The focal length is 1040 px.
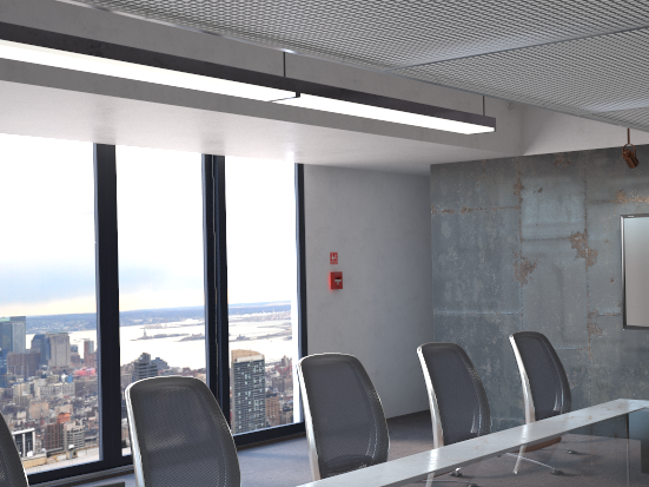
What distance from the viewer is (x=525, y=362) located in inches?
235

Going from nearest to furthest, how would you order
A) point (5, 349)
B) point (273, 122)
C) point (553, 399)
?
point (553, 399) < point (273, 122) < point (5, 349)

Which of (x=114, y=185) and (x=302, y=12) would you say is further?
(x=114, y=185)

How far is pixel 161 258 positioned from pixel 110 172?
0.86m

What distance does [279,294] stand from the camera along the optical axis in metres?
9.63

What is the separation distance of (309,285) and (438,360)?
15.2 ft

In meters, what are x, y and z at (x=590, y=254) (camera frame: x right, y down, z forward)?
(2.29, 0.09, 8.94)

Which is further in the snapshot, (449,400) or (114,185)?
(114,185)

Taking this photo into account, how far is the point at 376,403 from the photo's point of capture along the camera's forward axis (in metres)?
4.92

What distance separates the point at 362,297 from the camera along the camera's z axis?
34.6 feet

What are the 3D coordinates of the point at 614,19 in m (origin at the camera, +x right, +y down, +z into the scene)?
(0.89, -0.69, 3.21)

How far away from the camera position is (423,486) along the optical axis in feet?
12.7

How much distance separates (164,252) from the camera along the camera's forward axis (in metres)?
8.64

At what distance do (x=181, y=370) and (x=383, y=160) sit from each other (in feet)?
8.70

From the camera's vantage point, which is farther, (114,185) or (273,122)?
(114,185)

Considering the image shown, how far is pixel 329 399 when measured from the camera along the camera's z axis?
4.74m

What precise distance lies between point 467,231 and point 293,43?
6.46 m

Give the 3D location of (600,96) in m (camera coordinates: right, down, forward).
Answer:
(1.24, -0.66, 4.68)

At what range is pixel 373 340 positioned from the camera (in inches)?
420

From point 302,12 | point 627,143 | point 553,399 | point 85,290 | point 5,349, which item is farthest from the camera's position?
point 627,143

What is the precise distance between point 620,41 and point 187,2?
59.6 inches

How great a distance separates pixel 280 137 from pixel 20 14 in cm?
269

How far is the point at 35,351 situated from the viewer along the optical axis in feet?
25.1
